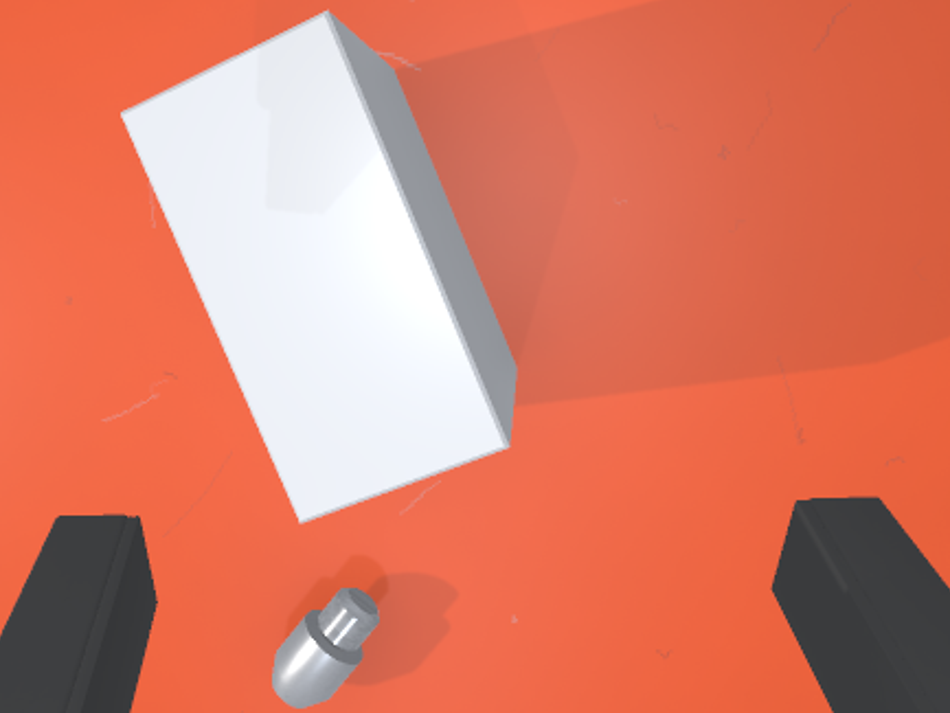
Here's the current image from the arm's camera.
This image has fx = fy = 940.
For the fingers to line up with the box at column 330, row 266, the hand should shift 1.9 cm to the left.
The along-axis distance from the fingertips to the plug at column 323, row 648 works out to 8.9 cm.
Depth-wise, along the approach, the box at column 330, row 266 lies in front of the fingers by 7.1 cm.
